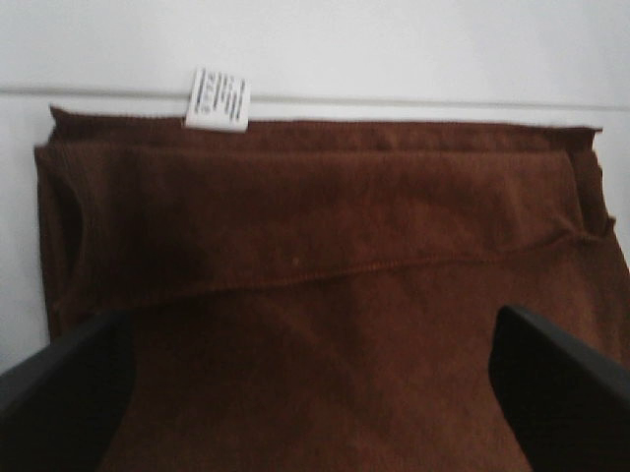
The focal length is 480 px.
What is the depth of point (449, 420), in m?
0.228
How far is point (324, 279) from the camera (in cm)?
22.1
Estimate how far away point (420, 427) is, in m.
0.220
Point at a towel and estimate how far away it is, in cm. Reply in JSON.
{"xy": [325, 296], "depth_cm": 21.8}
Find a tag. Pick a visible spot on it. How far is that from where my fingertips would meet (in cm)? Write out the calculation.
Where the fingertips would meet: at (312, 342), depth ≈ 12.1 cm
Tag: at (218, 98), depth ≈ 21.9 cm
Forward = object depth − fingertip depth = 21.9 − 12.1 = 9.8 cm
Right of the fingertips ≈ -4.3 cm
Down from the fingertips ≈ -8.4 cm
Total distance = √(forward² + right² + down²) = √(9.8² + (-4.3)² + (-8.4)²) = 13.6 cm
